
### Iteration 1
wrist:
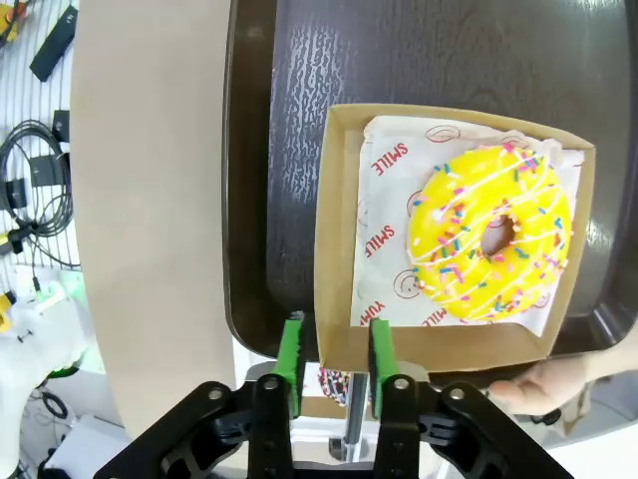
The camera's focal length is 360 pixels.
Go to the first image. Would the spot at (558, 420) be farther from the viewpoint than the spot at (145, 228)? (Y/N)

Y.

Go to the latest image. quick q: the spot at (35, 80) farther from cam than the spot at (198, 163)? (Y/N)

Y.


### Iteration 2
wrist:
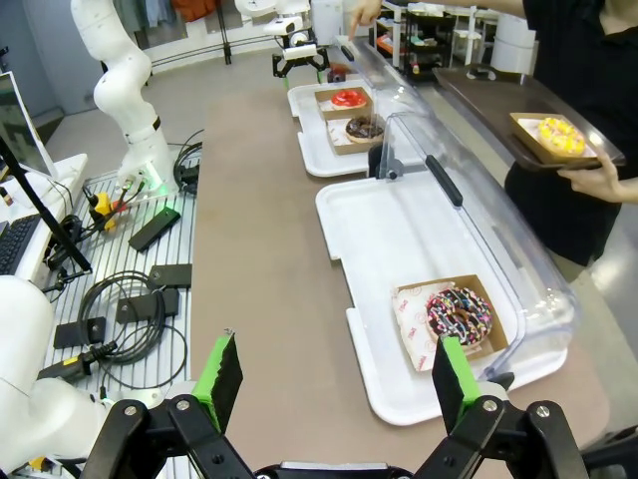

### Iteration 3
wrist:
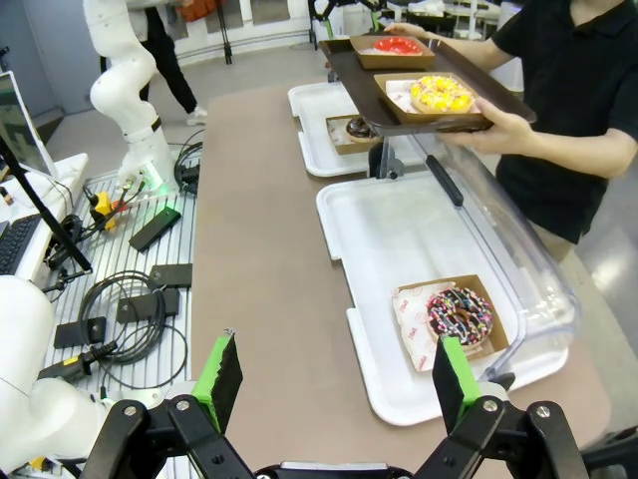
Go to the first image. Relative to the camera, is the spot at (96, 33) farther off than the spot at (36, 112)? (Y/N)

N.

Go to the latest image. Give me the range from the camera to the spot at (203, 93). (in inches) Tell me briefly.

121.7 inches, roughly.

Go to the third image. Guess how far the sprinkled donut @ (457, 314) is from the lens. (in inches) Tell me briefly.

Maybe 18.5 inches.

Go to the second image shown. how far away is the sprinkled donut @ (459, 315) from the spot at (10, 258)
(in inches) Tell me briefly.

My estimate is 43.9 inches.

